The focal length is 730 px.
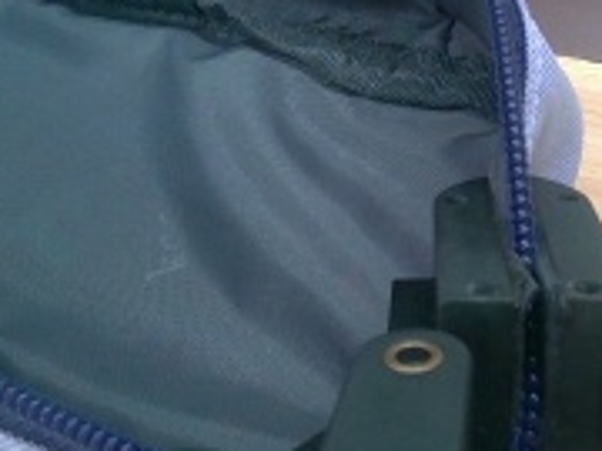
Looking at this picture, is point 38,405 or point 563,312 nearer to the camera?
point 563,312

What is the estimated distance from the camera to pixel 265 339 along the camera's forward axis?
108mm

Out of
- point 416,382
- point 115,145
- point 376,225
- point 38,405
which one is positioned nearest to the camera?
point 416,382

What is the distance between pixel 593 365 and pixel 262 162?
8.3 centimetres

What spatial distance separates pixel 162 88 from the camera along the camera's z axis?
0.554ft

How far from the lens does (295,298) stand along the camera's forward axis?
0.113 metres

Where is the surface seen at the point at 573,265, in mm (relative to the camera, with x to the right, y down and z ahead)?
(31, 5, 79)

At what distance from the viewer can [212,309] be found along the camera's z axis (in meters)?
0.116

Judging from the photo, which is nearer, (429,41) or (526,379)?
(526,379)

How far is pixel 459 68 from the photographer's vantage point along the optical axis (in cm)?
14.8

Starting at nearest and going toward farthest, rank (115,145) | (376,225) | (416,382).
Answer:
(416,382)
(376,225)
(115,145)

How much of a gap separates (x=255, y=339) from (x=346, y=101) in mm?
64

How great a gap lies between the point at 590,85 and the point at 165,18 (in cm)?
19.7

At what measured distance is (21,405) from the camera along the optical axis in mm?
102

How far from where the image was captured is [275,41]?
16.9cm

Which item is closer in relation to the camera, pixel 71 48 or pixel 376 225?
pixel 376 225

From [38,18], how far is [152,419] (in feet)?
0.413

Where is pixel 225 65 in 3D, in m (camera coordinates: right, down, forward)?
(-0.016, -0.036, 0.169)

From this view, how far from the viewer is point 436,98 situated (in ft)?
0.475

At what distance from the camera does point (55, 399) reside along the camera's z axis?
0.106m

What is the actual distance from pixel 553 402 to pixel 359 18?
0.369 feet

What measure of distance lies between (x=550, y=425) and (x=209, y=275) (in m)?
0.063

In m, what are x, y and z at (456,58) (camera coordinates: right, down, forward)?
(0.033, -0.035, 0.150)
